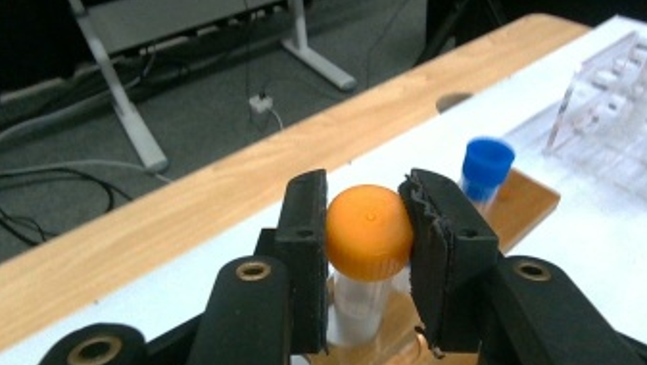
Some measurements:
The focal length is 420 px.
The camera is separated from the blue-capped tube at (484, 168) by 14.1 centimeters.
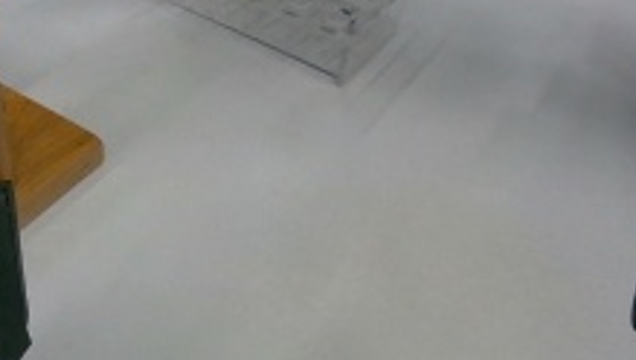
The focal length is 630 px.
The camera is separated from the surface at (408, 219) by 28.9 centimeters.
